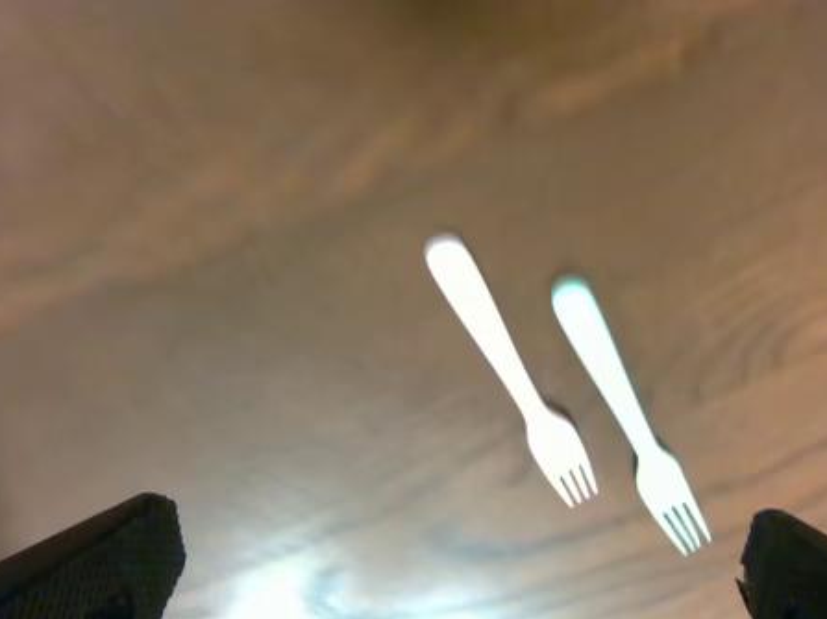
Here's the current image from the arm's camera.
Sideways adjustment for the white fork at (555,444)?
A: 5.3cm to the right
B: 5.3cm to the left
Answer:
A: 5.3cm to the right
How far into the scene is the white fork at (555,444), counting from the camera?
A: 33.1cm
B: 17.2cm
Answer:
A: 33.1cm
